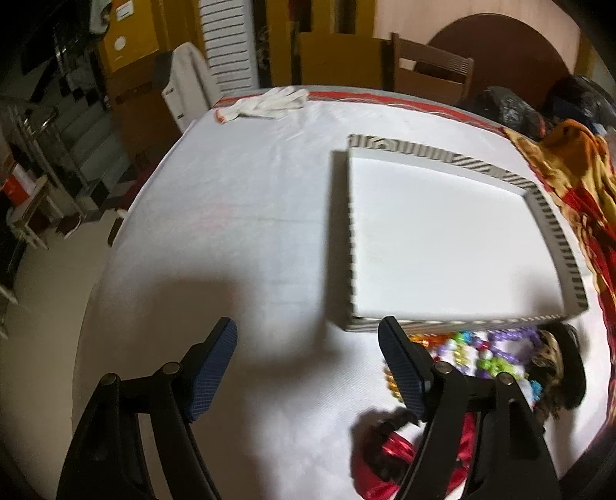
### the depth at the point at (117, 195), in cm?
140.0 centimeters

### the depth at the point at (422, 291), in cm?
18.6 centimeters

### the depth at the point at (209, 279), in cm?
19.7 centimeters

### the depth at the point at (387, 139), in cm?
25.4 centimeters

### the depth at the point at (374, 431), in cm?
12.2 centimeters

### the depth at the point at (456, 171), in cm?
26.9 centimeters

